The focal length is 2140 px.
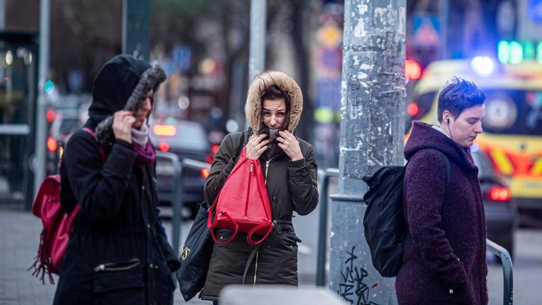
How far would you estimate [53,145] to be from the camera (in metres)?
35.2

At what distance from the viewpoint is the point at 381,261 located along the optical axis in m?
9.45

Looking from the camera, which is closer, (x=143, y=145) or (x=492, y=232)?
(x=143, y=145)

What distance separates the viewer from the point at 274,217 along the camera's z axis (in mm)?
10266

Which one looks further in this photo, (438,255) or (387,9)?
(387,9)

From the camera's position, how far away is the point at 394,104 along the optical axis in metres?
11.4

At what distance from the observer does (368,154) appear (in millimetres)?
11367

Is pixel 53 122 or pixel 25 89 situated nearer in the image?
pixel 25 89

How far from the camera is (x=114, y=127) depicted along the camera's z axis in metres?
8.66

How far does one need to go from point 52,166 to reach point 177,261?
25.0 m

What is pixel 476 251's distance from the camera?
9.19 m

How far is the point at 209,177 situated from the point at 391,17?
162 centimetres

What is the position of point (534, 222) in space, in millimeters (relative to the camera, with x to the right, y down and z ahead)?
(4700, 1249, 38031)

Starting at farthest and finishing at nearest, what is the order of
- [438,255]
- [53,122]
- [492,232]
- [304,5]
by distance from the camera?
[304,5] → [53,122] → [492,232] → [438,255]

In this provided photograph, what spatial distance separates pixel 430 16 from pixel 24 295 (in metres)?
45.2

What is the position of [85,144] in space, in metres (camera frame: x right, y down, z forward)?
(-0.76, -0.03, 8.70)

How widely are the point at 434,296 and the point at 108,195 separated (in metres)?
1.52

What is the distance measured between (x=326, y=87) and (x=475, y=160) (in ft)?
77.0

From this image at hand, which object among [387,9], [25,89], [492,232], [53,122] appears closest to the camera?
[387,9]

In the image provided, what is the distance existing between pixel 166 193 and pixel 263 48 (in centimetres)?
802

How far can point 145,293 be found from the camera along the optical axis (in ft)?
29.0

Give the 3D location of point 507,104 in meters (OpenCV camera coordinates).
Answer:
(4.15, -0.85, 37.50)

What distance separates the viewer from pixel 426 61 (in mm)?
70687
